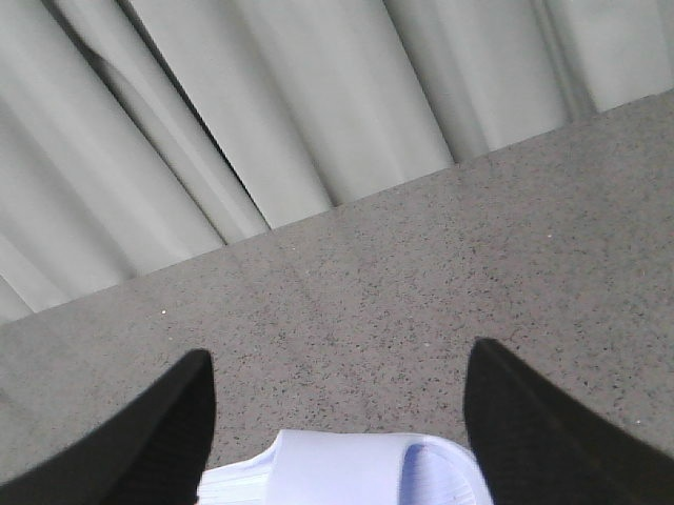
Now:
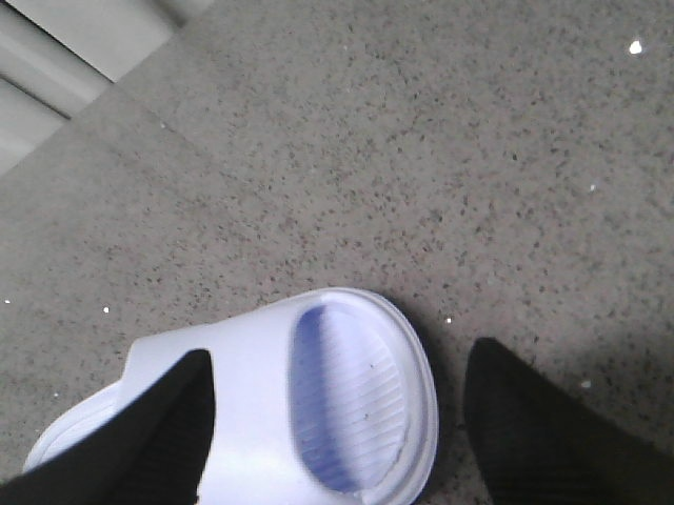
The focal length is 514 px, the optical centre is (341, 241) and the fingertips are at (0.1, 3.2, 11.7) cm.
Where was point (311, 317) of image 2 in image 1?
[411, 452]
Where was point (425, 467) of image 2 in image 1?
out of view
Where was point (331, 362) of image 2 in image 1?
[421, 489]
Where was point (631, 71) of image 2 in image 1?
out of view
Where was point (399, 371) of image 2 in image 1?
[477, 504]
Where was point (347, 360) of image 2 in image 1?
[434, 490]
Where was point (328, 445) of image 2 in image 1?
out of view
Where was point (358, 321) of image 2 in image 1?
[449, 463]
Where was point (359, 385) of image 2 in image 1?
out of view
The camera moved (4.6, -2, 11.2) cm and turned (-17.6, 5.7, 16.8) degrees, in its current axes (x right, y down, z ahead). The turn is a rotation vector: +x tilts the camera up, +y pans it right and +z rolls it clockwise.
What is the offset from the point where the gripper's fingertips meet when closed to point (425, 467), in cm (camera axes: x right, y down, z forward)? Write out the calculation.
Same point in image 1: out of view, so can't triangulate
Estimated depth ≈ 17.3 cm
Right of the camera = (x − centre x) × depth / focal length = (425 − 341) × 17.3 / 514 = 2.8 cm
Down from the camera = (y − centre y) × depth / focal length = (467 − 241) × 17.3 / 514 = 7.6 cm
From the fingertips = (right, down, depth) − fingertips = (2.8, 7.6, 17.3) − (0.1, 3.2, 11.7) = (2.7, 4.4, 5.6) cm
Between the fingers? no
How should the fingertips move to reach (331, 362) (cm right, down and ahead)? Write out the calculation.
Same point in image 1: (421, 489)
Lens distortion: small
Corrected for the turn = (421, 489) rotated by (17.6, -5.7, -16.8) degrees = (405, 292)
Shift in x = 405 − 331 = 74 px
Pixels from centre = 405 − 341 = 64 px
Depth = (focal length × move right − pixels from centre × move ahead) / shift = (514 × 4.6 − 64 × 11.2) / 74 = (2364.4 − 716.8) / 74 = 1647.6 / 74 = 22.3 cm
Right of the camera = (x − centre x) × depth / focal length = (331 − 341) × 22.3 / 514 = -0.4 cm
Down from the camera = (y − centre y) × depth / focal length = (362 − 241) × 22.3 / 514 = 5.2 cm
From the fingertips = (right, down, depth) − fingertips = (-0.4, 5.2, 22.3) − (0.1, 3.2, 11.7) = (-0.5, 2.0, 10.6) cm
Between the fingers? no
